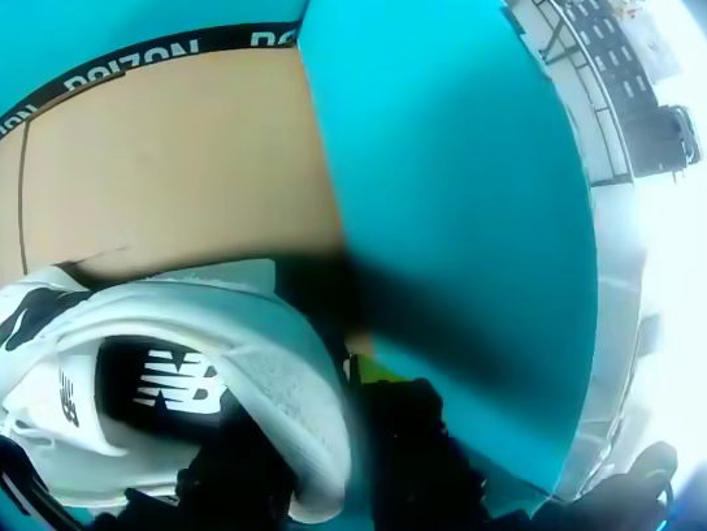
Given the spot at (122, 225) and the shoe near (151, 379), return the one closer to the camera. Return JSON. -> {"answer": "shoe near (151, 379)"}
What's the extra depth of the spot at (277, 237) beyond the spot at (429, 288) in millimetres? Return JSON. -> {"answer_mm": 52}
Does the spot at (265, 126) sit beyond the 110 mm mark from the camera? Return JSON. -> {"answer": true}
